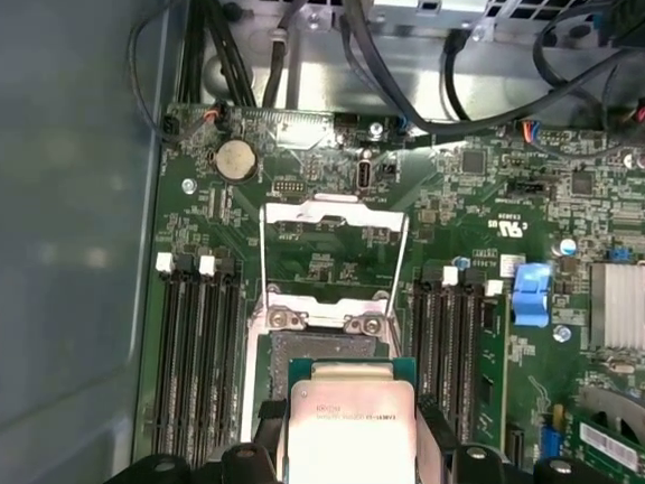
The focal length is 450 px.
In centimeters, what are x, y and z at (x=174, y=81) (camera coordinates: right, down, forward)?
(-8.2, -8.8, 24.3)

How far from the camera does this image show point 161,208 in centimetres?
22.7

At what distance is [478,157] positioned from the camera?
9.08 inches

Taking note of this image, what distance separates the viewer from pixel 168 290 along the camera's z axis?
22.0cm

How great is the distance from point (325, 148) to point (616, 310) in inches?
6.47

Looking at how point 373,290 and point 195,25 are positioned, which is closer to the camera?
point 373,290

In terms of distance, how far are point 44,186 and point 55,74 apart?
0.037 m

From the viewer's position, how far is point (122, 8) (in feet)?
0.601

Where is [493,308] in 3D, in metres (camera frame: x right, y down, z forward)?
(0.079, 0.031, 0.206)

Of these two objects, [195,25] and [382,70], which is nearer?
[382,70]

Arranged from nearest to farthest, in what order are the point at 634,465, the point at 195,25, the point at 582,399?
the point at 634,465 < the point at 582,399 < the point at 195,25

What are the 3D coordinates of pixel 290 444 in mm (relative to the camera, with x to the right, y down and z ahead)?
(-10, 66, 146)

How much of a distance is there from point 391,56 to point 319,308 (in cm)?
14.7

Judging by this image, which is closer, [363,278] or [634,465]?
[634,465]

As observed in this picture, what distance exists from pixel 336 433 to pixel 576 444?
121mm

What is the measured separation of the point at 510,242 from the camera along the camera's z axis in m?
0.228

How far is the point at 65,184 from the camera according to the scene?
0.499 ft

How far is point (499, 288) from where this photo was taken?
20.6cm

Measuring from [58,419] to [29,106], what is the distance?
0.107 metres

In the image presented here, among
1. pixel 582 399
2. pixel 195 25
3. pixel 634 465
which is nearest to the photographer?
pixel 634 465

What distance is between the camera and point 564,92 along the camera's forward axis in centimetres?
21.7

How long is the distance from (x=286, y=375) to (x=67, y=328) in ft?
0.329

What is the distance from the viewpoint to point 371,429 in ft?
0.486
